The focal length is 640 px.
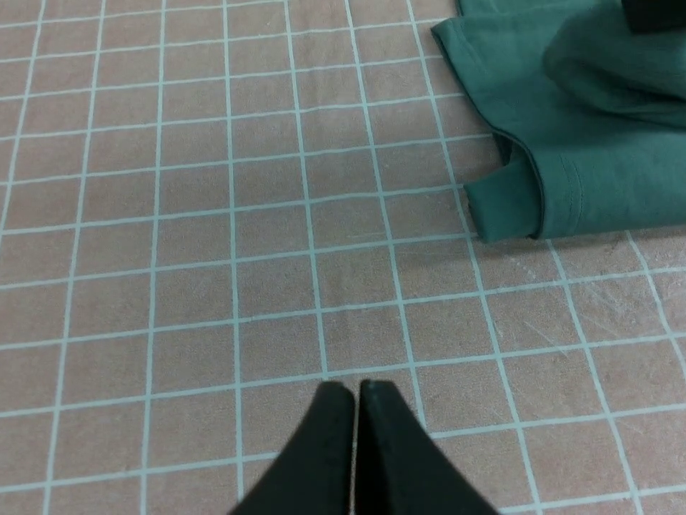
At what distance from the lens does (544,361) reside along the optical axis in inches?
13.72

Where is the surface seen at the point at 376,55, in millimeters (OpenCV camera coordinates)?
(24, -149, 478)

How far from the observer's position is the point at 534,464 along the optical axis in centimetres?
32.0

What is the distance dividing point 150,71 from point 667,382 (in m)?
0.39

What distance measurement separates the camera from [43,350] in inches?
14.11

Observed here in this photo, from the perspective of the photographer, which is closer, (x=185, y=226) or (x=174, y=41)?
(x=185, y=226)

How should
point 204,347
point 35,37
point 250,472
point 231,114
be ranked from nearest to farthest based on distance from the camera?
point 250,472 → point 204,347 → point 231,114 → point 35,37

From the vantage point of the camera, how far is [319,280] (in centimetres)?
37.8

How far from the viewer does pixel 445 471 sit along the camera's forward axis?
0.274ft

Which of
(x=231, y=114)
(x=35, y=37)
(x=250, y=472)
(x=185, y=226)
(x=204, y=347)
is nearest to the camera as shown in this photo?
(x=250, y=472)

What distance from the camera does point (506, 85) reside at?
0.45m

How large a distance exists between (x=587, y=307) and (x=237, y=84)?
0.921 feet

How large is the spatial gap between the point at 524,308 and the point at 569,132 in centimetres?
11.3

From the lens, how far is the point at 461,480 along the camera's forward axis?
0.269ft

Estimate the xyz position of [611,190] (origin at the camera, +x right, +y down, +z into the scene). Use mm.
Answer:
(151, -38, 364)

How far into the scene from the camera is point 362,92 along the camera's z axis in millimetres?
458

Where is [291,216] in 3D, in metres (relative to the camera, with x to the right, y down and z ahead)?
(-0.032, -0.026, 0.403)

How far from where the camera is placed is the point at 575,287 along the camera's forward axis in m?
0.37

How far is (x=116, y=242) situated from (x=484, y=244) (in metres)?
0.22

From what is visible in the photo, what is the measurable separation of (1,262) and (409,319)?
0.24 metres

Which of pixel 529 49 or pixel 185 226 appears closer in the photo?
pixel 185 226

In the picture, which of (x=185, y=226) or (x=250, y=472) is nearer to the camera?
(x=250, y=472)
